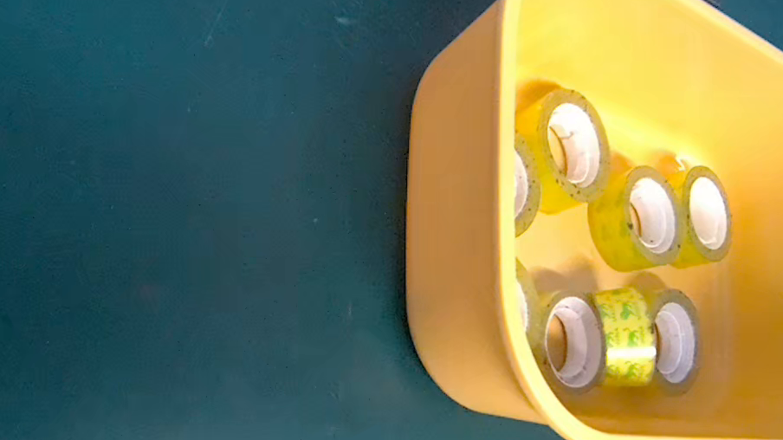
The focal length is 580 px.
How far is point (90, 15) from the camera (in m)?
0.176
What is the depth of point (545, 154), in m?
0.236
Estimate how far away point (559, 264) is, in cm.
26.1
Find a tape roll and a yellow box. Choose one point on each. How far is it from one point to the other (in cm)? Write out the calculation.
Tape roll: at (559, 122), depth ≈ 25.5 cm
Yellow box: at (588, 24), depth ≈ 23.1 cm
Difference in the image plane ≈ 3.0 cm
Depth difference = 25.5 − 23.1 = 2.4 cm
Distance = √(difference in the image plane² + depth difference²) = √(3.0² + 2.4²) = 3.8 cm
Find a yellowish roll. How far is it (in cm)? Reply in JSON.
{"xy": [623, 306], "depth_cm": 23.4}
